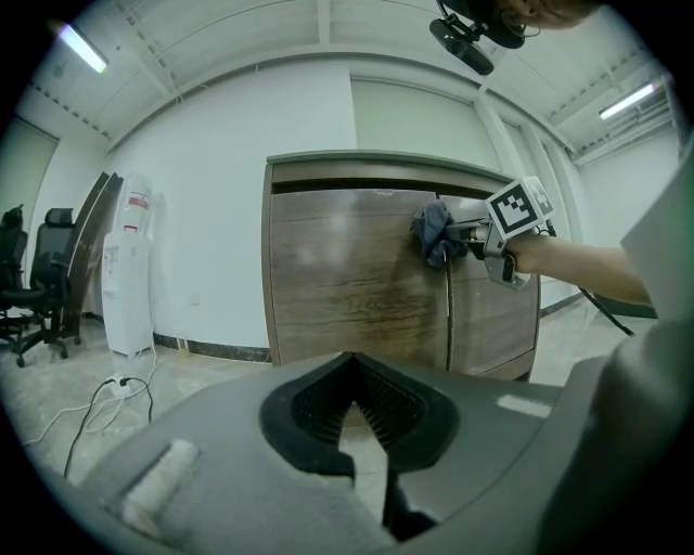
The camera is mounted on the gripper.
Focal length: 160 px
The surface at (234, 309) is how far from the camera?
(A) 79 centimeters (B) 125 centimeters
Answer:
A
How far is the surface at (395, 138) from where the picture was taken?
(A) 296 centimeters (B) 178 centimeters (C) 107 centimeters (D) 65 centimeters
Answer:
C
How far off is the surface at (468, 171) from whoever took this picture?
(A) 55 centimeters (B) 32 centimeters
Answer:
B
